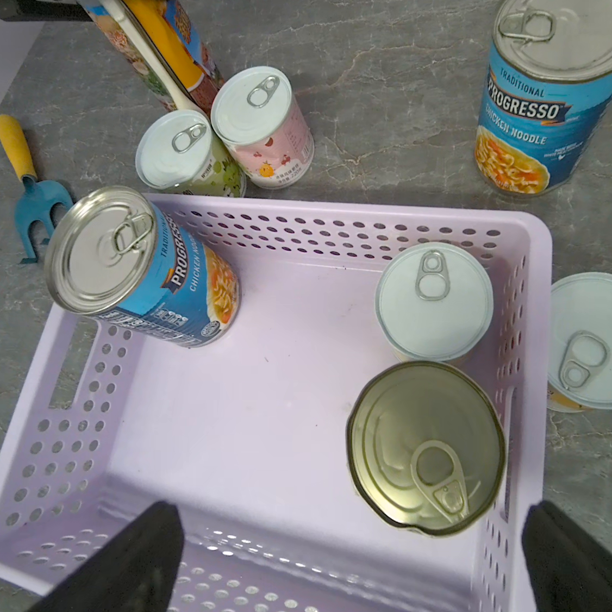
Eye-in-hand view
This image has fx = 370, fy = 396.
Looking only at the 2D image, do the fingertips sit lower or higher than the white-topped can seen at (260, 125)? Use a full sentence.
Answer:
In the 2D image, the fingertips appear lower than the white-topped can seen at (260, 125).
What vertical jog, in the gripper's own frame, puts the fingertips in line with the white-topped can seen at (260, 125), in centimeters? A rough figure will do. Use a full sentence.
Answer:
The up/down move of the end effector in its own frame that lines it up with the white-topped can seen at (260, 125) is 9 cm up.
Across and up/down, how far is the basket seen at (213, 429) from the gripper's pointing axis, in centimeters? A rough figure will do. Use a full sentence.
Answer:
The sideways and vertical offset from the gripper's axis to the basket seen at (213, 429) is 11 cm to the left and 13 cm down.
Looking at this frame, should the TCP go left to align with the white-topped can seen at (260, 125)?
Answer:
Yes
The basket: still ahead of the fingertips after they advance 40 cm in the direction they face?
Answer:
No
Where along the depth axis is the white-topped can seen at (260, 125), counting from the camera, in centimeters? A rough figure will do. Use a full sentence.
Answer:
The distance between the lens and the white-topped can seen at (260, 125) is 31 cm.
